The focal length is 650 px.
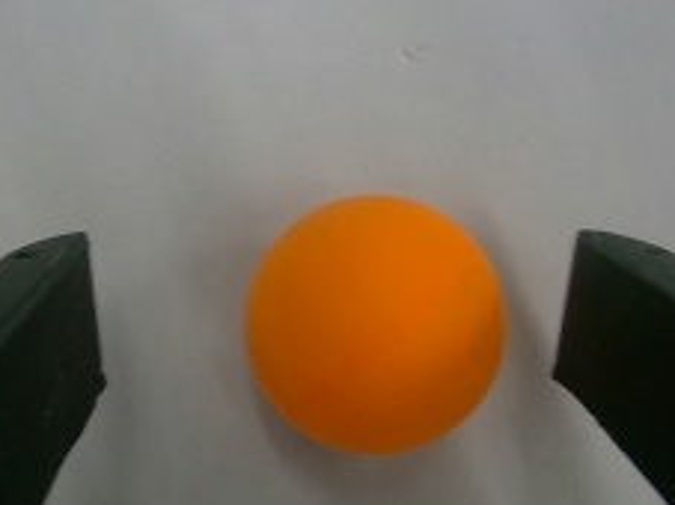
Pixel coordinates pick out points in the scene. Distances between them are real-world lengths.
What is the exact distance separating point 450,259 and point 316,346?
0.073 feet

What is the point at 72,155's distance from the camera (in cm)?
12.3

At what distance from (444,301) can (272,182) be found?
4.8 centimetres

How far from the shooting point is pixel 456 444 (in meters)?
0.122

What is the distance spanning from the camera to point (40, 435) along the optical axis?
2.86 inches

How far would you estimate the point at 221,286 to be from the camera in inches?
4.81

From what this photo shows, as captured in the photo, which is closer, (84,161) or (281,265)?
(281,265)

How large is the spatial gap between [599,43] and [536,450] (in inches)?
3.06

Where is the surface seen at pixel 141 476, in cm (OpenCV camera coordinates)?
(-3.8, 4.3, 11.9)

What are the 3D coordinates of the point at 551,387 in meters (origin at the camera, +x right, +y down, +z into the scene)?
(0.040, 0.025, 0.123)

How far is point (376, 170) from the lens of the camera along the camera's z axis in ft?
0.409

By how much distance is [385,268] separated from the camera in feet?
0.294

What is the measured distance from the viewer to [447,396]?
0.305 feet

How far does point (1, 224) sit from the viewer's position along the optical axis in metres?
0.122

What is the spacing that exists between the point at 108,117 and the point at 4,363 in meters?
0.071

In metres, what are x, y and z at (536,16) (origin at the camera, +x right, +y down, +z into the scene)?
(0.037, -0.045, 0.128)

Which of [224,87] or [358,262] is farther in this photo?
[224,87]

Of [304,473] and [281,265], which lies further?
[304,473]

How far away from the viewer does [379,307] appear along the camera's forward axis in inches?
3.49

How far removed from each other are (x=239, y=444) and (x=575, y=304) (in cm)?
6.5

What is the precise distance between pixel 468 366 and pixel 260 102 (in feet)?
0.213
